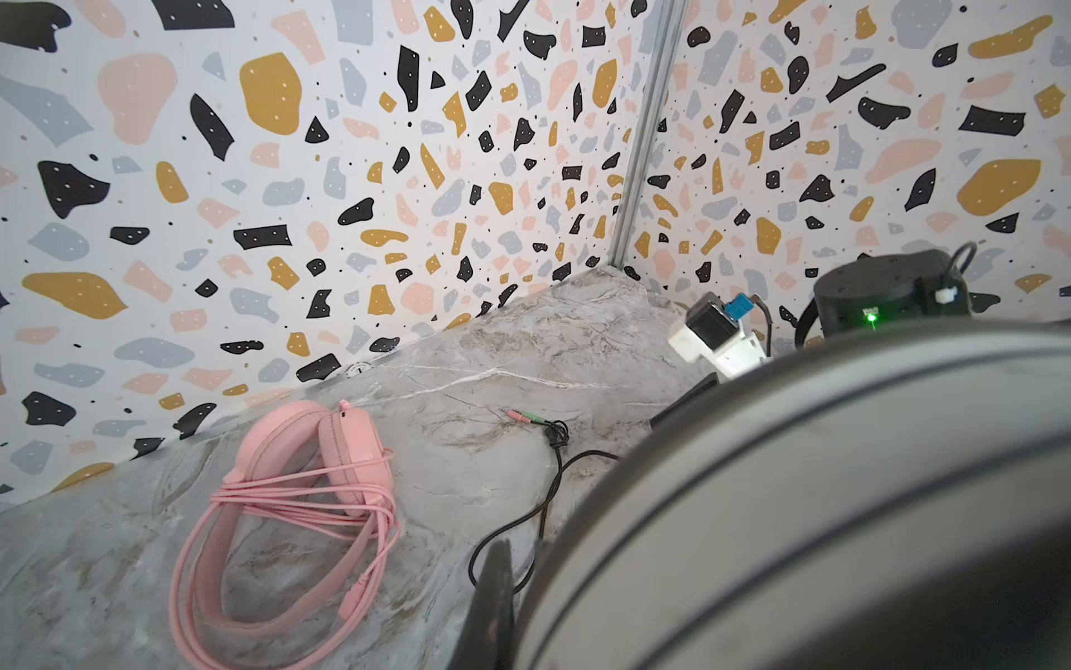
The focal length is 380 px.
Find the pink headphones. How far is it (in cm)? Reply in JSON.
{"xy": [258, 492], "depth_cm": 34.5}
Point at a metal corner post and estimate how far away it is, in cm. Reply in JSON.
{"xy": [671, 24], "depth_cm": 64.0}
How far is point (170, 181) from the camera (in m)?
0.358
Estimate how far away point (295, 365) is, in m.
0.534
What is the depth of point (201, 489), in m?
0.417
